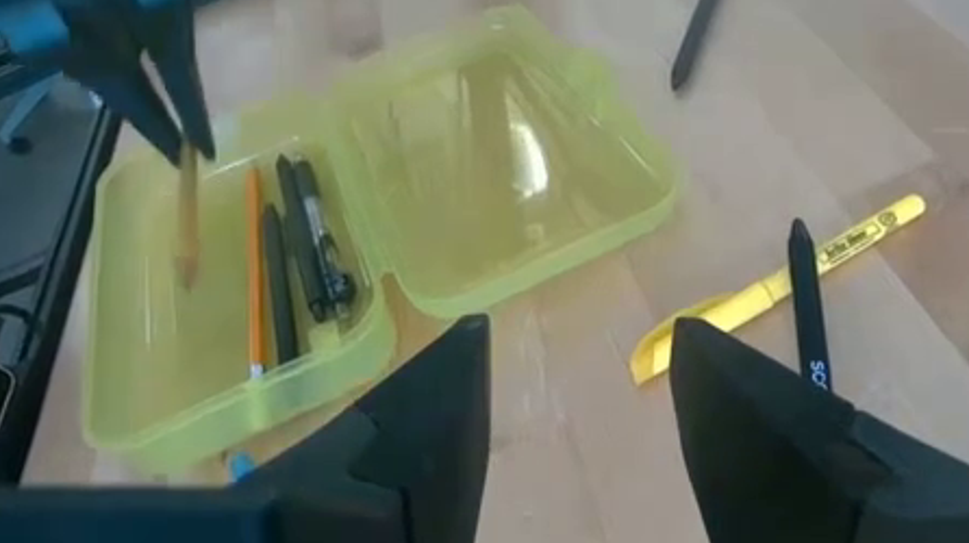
How far is the fingertip position from the black pen at pixel (807, 298)? Reply in plain English. -> About 18.6 cm.
How far is the fingertip position from the yellow pen at pixel (728, 309)? Reply in plain English. -> About 18.4 cm.
How far is the fingertip position from the yellow box at pixel (483, 153)? Reply in plain English. -> About 30.1 cm.
How far is the fingertip position from the pencil at pixel (250, 179)? Reply in plain English. -> About 38.1 cm.
